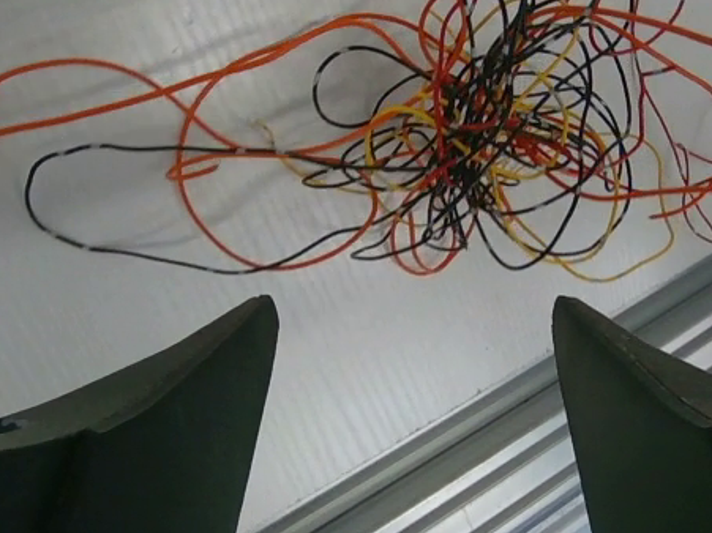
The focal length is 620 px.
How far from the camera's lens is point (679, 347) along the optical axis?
36.6 centimetres

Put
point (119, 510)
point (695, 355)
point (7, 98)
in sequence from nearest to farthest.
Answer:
point (119, 510), point (7, 98), point (695, 355)

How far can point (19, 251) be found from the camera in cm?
22.2

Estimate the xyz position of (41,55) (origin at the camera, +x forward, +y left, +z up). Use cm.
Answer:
(20.6, 10.1, 6.8)

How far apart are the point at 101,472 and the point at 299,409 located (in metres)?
0.21

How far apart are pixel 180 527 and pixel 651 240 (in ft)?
1.00

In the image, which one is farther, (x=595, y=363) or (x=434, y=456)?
(x=434, y=456)

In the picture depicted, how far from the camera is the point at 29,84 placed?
8.18 inches

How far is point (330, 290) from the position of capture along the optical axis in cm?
26.8

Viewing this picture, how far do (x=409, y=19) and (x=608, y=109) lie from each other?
0.12 metres

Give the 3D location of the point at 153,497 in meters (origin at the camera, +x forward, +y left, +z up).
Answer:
(0.090, 0.028, -0.032)

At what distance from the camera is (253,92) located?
23.3 cm

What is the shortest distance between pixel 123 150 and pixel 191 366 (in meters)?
0.14

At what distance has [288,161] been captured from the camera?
0.803 feet

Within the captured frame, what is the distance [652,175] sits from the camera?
0.32 metres

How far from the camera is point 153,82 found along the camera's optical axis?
22.0 cm

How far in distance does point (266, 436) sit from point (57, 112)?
0.15 meters

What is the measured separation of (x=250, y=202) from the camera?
0.24 metres

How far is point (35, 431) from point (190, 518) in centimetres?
3.6

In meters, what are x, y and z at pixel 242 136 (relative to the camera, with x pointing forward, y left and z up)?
(0.236, 0.042, 0.049)

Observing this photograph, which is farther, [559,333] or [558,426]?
[558,426]

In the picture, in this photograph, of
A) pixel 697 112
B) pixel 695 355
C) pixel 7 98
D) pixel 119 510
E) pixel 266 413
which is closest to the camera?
pixel 119 510

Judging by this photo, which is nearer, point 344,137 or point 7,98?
point 7,98
